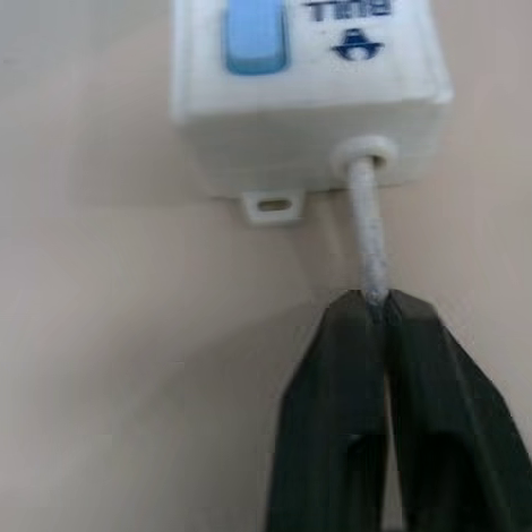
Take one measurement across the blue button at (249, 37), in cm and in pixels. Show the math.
True size ≈ 1.3 cm
Edges: (222, 37), (284, 37)
Size in pixels = 284 - 222 = 62 px
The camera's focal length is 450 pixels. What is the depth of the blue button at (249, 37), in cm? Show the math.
Depth = focal length · true size / size in pixels = 450 · 1.3 / 62 = 9.4 cm
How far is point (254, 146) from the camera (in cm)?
9.8
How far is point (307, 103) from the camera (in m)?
0.090
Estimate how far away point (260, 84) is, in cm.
9.2
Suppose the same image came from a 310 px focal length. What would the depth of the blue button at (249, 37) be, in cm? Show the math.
Depth = focal length · true size / size in pixels = 310 · 1.3 / 62 = 6.5 cm
